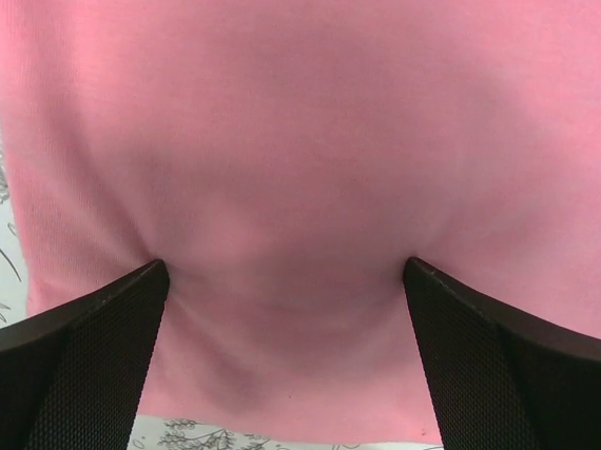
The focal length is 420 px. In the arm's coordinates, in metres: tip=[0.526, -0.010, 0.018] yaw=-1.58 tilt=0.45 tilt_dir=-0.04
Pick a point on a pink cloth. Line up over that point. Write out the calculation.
Pink cloth: pixel (280, 126)
Spot straight below the gripper: (285, 266)
Gap right in the picture ≈ -0.001 m
Gap up in the picture ≈ 0.050 m
Picture right, in the arm's axes = (cos(yaw), sin(yaw)) = (cos(-1.58), sin(-1.58)) = (-0.009, -1.000)
Picture up, in the arm's axes = (-sin(yaw), cos(yaw)) = (1.000, -0.009)
Move = gap right * picture right + gap up * picture up = -0.001 * (-0.009, -1.000) + 0.050 * (1.000, -0.009) = (0.050, 0.001) m
Target = tip + move = (0.526, -0.010) + (0.050, 0.001) = (0.576, -0.009) m
Length of the move = sqrt(0.050^2 + 0.001^2) = 0.050 m
Lined up before moving (within 0.02 m)? 0.050 >= 0.02, so no
